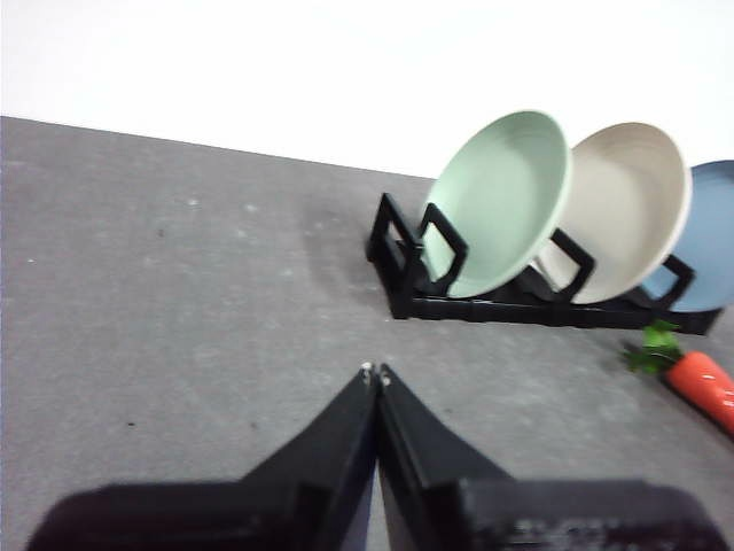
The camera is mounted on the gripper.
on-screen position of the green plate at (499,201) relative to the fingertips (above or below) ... above
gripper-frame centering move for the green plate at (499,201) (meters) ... 0.128 right and 0.044 down
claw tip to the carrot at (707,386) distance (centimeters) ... 44.9
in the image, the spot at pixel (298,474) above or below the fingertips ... below
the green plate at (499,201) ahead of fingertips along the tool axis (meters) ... 0.415
